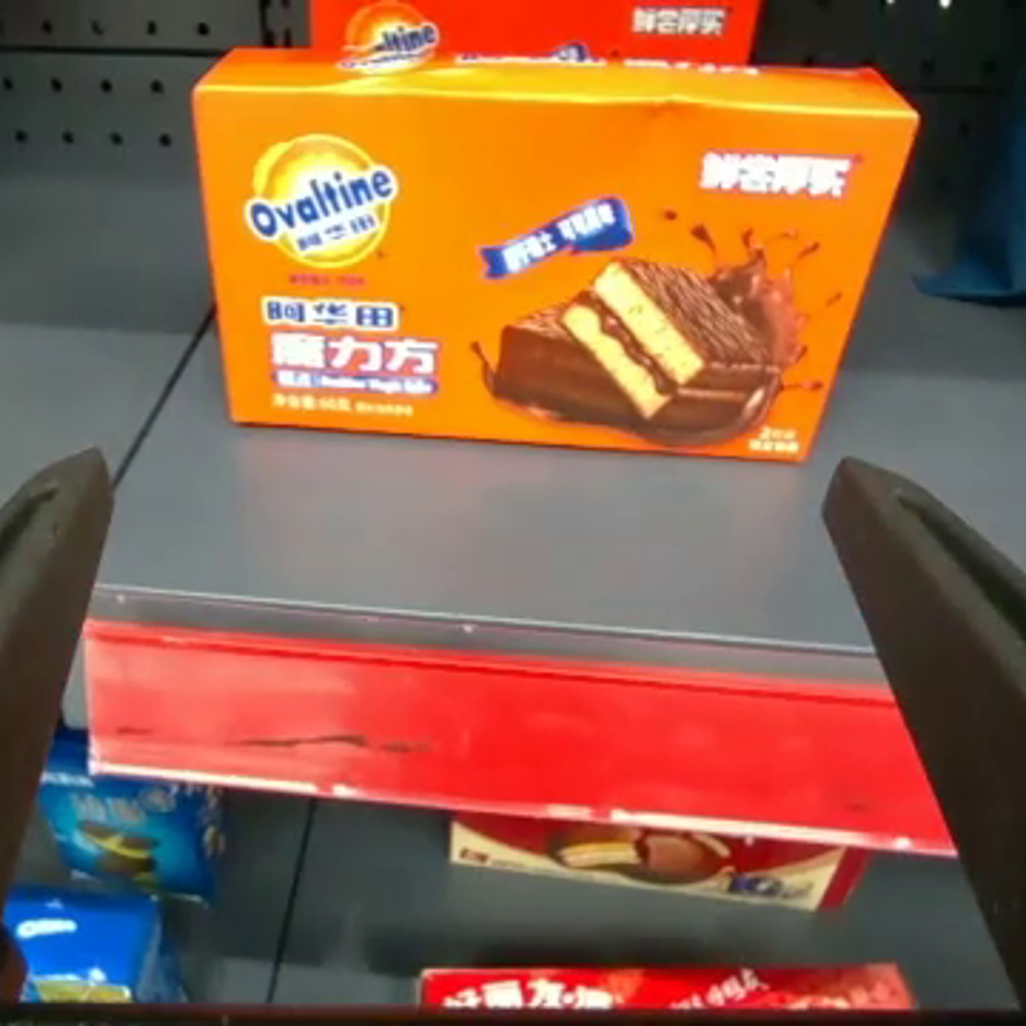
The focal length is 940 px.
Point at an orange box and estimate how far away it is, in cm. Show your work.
Pixel: (542, 246)
Endpoints: (212, 244), (867, 267)
Size in the image = √((867 − 212)² + (267 − 244)²) = 655 px
Real size ≈ 16.5 cm
Distance = focal length × real size ÷ size in the image = 940 × 16.5 ÷ 655 = 23.7 cm
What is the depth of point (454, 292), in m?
0.244
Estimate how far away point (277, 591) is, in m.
0.227
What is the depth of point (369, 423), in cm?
27.0
